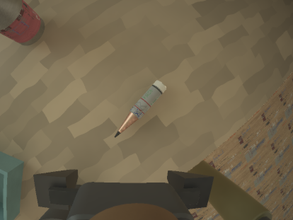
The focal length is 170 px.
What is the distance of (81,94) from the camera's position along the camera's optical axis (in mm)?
215

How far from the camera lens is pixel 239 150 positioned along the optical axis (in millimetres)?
1019

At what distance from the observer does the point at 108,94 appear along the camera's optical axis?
0.220m

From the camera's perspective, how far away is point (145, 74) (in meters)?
0.227

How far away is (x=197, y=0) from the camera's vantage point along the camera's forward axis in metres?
0.235

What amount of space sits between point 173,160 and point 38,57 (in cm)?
24.1

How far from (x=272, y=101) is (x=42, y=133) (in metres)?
1.375

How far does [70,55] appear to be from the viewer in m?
0.210

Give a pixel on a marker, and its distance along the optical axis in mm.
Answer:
[143,105], 211 mm

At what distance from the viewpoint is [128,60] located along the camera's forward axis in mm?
223

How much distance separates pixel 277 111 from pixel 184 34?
126.2 centimetres

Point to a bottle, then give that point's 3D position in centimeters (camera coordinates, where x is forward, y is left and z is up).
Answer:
(7, 14), at (11.9, 13.3, 10.7)

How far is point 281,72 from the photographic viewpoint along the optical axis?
0.877 ft

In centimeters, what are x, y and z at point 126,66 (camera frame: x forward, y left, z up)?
(22.2, 2.5, 5.8)

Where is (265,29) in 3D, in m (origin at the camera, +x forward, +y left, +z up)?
(0.259, -0.233, 0.160)

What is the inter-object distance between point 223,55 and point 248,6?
0.136 m
